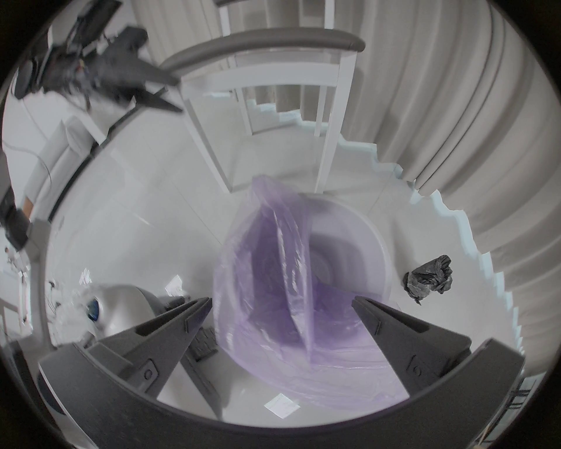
Prompt: Judge whether the spot at pixel x=351, y=188 lies more than 0.3m away from the camera. Write 1 for yes and 0 for no.
Response: 1

Prompt: Depth estimate for the spot at pixel x=160, y=128, please.
Response: roughly 0.902m

Prompt: Give the depth of the spot at pixel x=402, y=243 relative to the camera.
Response: roughly 0.424m

Prompt: depth check: the spot at pixel x=182, y=300 vs the spot at pixel x=143, y=219, which is farther
Response: the spot at pixel x=143, y=219

Prompt: Estimate the distance between the camera and the spot at pixel x=382, y=169.
Response: roughly 0.561m

Prompt: Camera-to-spot at pixel x=378, y=122 range?
Response: roughly 0.497m

